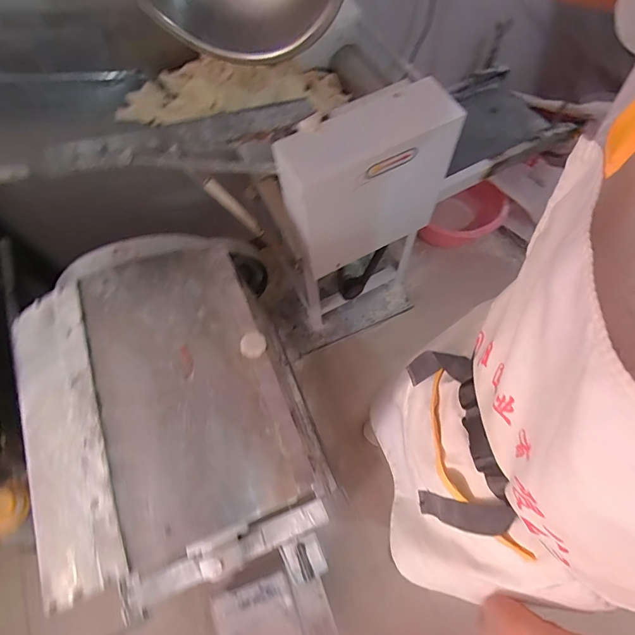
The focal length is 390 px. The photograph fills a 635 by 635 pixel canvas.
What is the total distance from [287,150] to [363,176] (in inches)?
6.33

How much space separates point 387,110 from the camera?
791mm

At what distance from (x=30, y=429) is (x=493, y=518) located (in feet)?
2.414

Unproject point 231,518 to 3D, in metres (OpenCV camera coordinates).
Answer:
(-0.128, 0.300, 0.576)

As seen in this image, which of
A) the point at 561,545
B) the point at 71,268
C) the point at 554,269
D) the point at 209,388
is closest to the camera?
the point at 554,269

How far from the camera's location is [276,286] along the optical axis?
5.649 ft

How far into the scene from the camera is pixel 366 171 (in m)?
0.762

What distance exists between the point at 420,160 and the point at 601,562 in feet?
2.475

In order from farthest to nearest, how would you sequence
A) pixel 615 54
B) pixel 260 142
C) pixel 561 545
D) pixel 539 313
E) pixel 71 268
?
pixel 615 54
pixel 71 268
pixel 260 142
pixel 561 545
pixel 539 313

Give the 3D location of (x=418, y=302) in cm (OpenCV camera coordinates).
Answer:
(44.6, -6.6, 170.6)

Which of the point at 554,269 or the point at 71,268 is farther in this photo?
the point at 71,268

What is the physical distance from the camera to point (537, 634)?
1.396 ft

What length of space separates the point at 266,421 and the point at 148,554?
0.796 feet

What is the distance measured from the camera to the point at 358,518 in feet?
4.392

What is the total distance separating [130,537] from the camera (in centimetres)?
55.1

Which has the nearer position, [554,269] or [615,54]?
[554,269]

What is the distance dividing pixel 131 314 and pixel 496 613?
707mm

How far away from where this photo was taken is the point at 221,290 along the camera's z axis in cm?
78.0

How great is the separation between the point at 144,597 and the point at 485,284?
1.598m

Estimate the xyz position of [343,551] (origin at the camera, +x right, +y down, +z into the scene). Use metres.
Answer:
(0.088, 0.787, 1.301)

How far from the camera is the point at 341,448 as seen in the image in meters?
1.408

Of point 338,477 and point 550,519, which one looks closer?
point 550,519

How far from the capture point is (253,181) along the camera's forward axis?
1218 mm
